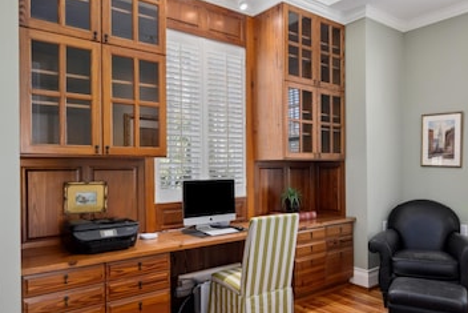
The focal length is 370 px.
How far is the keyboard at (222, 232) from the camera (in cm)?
319.3
